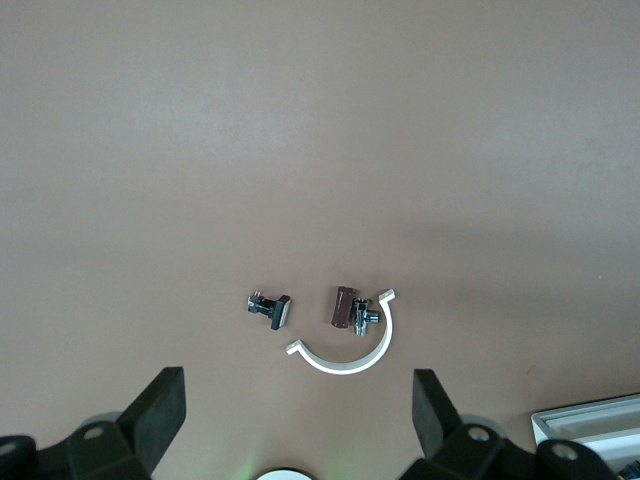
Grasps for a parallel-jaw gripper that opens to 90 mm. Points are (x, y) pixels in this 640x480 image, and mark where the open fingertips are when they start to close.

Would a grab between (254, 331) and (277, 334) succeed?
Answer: No

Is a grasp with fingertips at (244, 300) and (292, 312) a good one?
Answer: Yes

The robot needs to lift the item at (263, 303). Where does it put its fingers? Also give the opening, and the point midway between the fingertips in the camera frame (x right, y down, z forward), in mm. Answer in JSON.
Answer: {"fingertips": [[268, 330], [269, 294]], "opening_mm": 63, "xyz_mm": [-88, 111, 635]}

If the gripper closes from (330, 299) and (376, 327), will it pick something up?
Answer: Yes

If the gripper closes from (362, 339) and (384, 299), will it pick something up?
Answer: No

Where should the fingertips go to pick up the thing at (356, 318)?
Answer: [[332, 294], [376, 326]]

